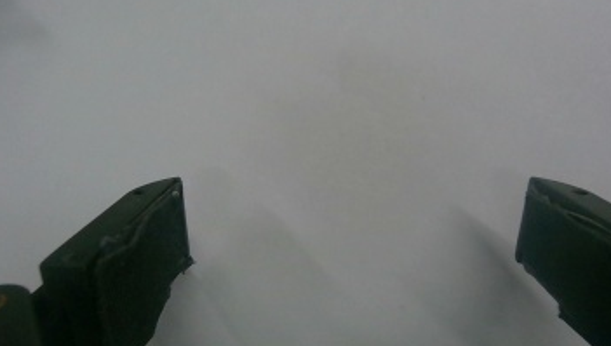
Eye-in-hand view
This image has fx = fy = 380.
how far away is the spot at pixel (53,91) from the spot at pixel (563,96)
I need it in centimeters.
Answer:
18.8 cm
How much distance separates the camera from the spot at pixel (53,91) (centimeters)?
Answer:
14.5 cm
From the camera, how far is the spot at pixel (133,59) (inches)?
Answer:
5.9 in
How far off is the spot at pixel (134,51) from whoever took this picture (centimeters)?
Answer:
15.3 cm
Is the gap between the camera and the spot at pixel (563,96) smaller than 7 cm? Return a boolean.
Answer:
false
